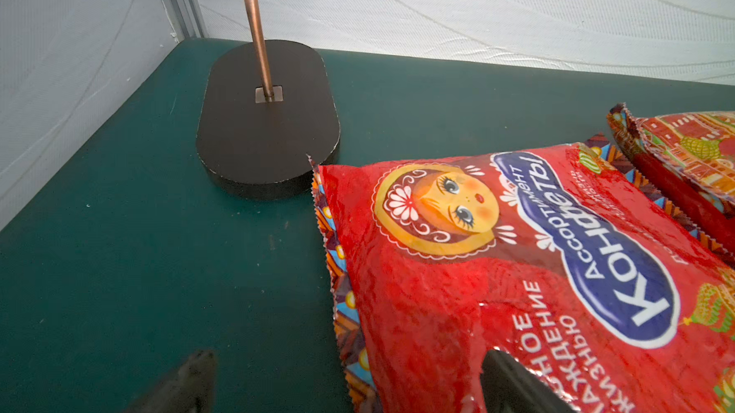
Distance from the claw tips to the red bag at pixel (515, 270) is estimated at 8.6 cm.
Looking down the gripper's axis, the fingertips are behind the stand at pixel (265, 118) by 18.4 cm.
Relative to the end effector, the stand at pixel (265, 118) falls on the left.
